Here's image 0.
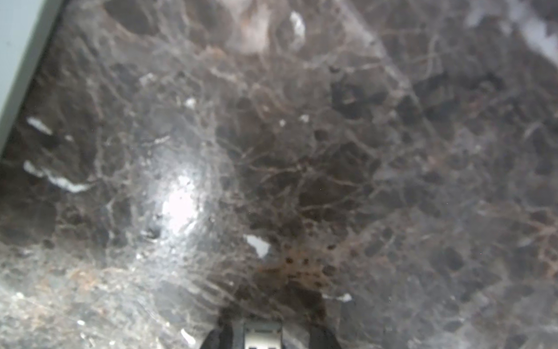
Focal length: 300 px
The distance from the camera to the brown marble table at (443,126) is 3.0 inches.
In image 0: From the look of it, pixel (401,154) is 3.1 inches from the camera.
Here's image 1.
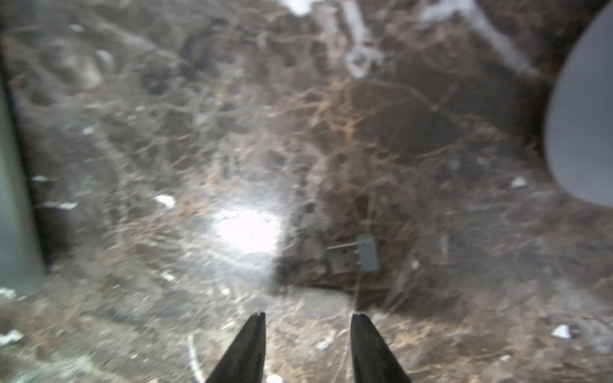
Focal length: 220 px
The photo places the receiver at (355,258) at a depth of 3.7 inches.
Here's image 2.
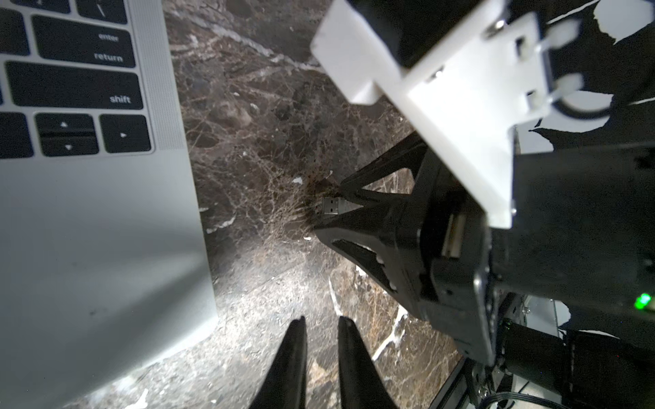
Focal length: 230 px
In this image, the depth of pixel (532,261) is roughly 2.9 inches.
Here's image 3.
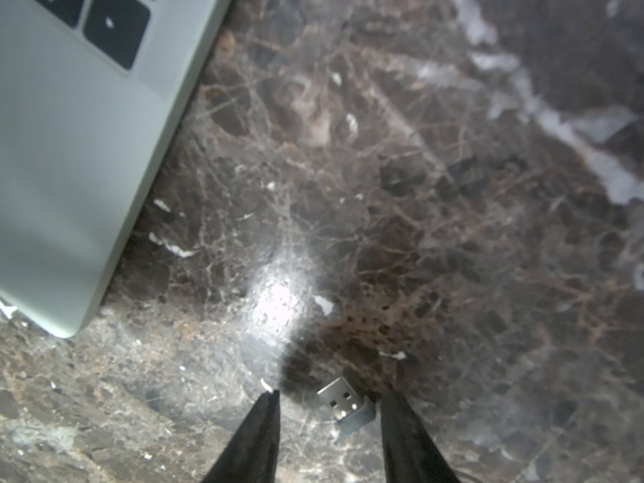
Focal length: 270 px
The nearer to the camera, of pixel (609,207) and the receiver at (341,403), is pixel (609,207).
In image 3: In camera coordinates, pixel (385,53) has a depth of 3.0 inches.
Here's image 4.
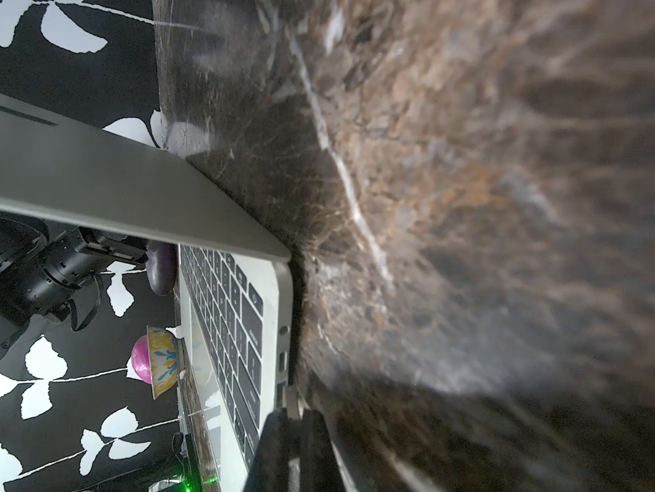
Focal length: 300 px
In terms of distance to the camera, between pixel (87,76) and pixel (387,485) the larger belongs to pixel (87,76).
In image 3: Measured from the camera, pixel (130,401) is 4.6 inches away.
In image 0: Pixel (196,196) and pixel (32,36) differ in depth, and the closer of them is pixel (32,36).
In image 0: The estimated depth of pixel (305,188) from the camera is 3.2 inches.
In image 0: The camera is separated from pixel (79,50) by 2.7 inches.
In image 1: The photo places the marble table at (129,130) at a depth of 3.6 inches.
